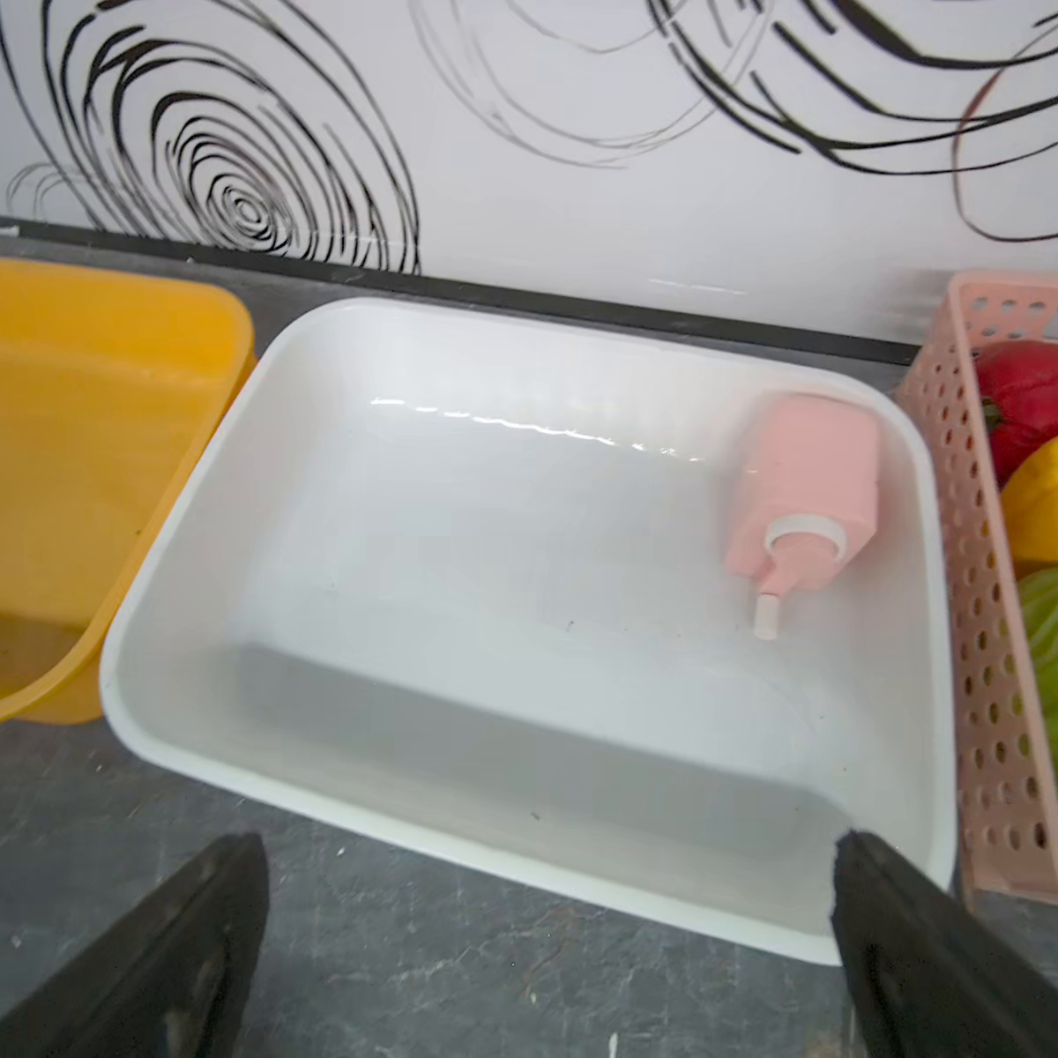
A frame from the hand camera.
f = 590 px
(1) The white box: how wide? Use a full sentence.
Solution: The white box is roughly 25.0cm across.
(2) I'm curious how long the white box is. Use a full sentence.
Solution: Based on the photo, the length of the white box is estimated at 35.2cm.
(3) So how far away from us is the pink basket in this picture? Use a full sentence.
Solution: The pink basket has a depth from the camera of 23.8cm.
